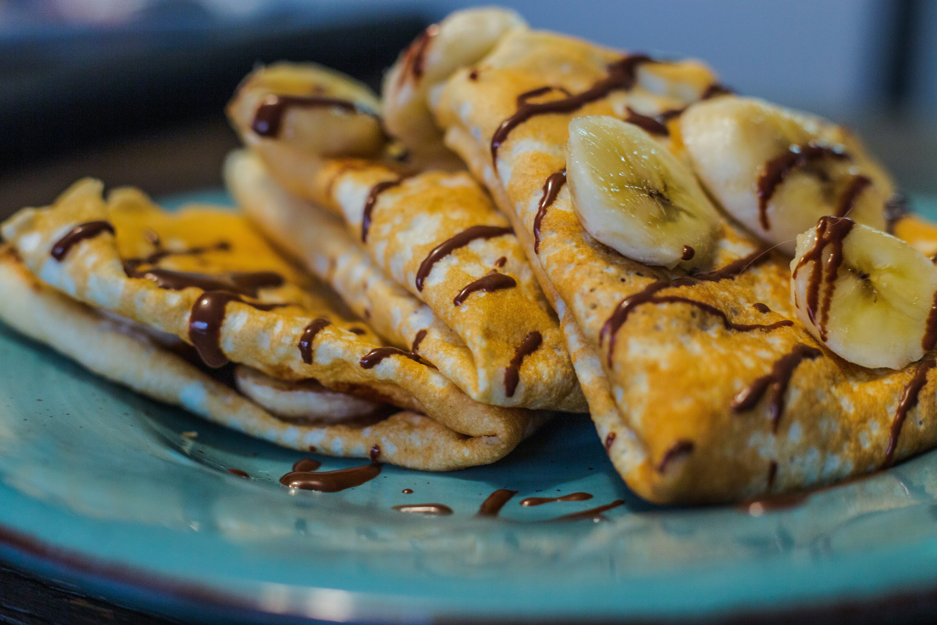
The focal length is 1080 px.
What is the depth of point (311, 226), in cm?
27.1
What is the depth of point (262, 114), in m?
0.27
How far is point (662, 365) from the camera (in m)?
0.19
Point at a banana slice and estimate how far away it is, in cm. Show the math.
Pixel: (781, 168)
Edge pixels: (680, 130), (883, 205)
Span in pixels = √((883 - 680)² + (205 - 130)²) = 216 px
Real span ≈ 4.6 cm
Distance from the camera = focal length × real span / span in pixels = 1080 × 4.6 / 216 = 23.0 cm
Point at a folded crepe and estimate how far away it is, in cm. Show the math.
Pixel: (411, 249)
Edge pixels: (237, 97), (586, 407)
Span in pixels = √((586 - 237)² + (407 - 97)²) = 467 px
Real span ≈ 9.9 cm
Distance from the camera = focal length × real span / span in pixels = 1080 × 9.9 / 467 = 22.9 cm
